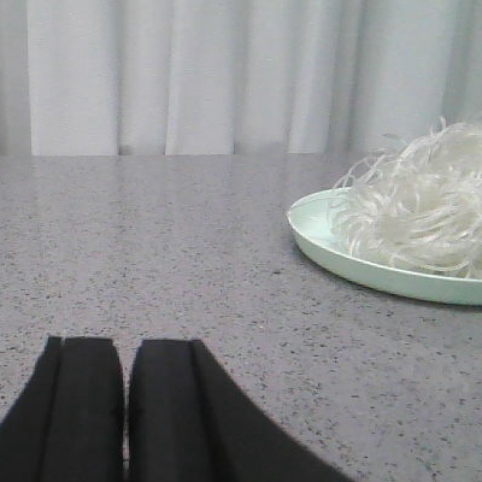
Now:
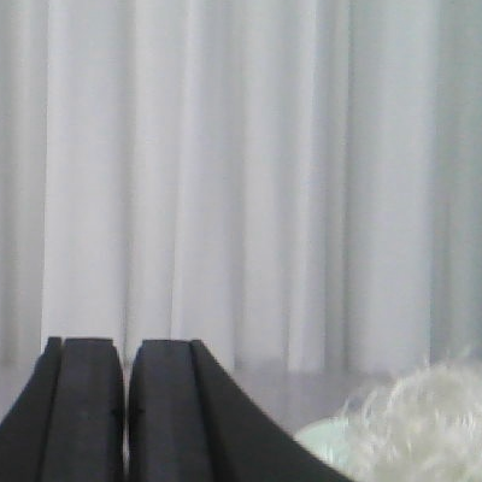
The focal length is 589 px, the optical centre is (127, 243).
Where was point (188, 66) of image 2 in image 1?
out of view
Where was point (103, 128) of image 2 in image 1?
out of view
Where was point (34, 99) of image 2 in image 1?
out of view
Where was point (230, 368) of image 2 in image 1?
[228, 150]
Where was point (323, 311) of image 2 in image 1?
[330, 88]
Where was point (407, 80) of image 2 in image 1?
out of view
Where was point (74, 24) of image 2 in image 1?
out of view
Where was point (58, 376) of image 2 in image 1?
on the gripper
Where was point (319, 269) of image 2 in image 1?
[331, 40]
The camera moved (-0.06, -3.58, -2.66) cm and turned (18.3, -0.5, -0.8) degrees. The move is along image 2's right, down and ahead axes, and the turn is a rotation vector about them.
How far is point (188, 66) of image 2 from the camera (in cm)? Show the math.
In image 1: out of view, so can't triangulate
Depth: about 69.6 cm
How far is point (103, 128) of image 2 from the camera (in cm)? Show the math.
In image 1: out of view, so can't triangulate
Depth: about 72.3 cm
